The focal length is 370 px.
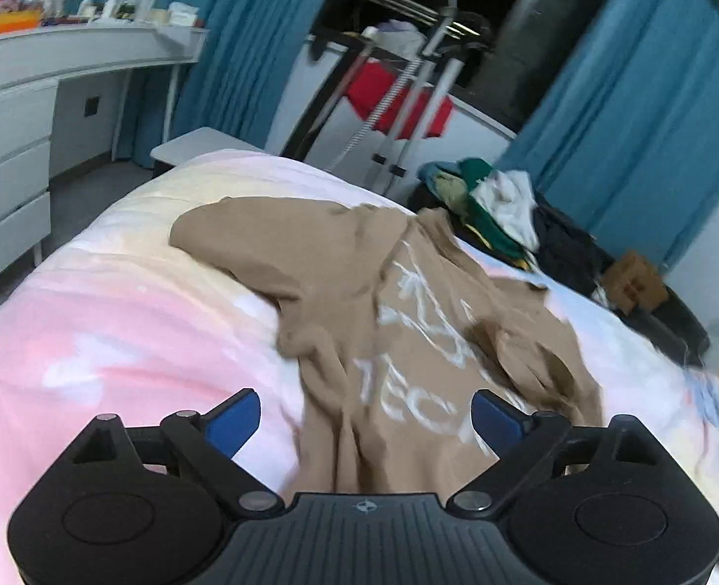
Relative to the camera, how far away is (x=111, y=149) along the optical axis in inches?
62.55

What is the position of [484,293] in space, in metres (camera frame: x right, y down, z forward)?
(0.166, 0.002, 0.466)

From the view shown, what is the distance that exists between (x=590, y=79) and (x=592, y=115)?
0.599ft

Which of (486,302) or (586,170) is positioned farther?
(586,170)

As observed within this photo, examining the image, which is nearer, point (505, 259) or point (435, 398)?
point (435, 398)

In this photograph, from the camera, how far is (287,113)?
1634 mm

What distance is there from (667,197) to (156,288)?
231.6 centimetres

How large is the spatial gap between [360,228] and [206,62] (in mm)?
1609

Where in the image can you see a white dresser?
[14, 135]

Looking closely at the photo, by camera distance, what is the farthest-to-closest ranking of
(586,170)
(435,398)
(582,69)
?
(586,170)
(582,69)
(435,398)

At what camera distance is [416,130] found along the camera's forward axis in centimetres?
104.2

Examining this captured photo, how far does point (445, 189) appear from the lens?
55.71 inches

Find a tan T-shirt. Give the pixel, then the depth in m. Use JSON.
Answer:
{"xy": [343, 278], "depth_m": 0.356}

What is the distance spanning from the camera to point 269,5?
125.1 centimetres

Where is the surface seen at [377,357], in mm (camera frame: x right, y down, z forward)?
(16, 56, 312)

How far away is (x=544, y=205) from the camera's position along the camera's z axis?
1299 mm

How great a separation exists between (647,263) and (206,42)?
250.3 centimetres

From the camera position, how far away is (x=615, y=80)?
1.199m

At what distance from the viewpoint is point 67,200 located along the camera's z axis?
123.3 centimetres
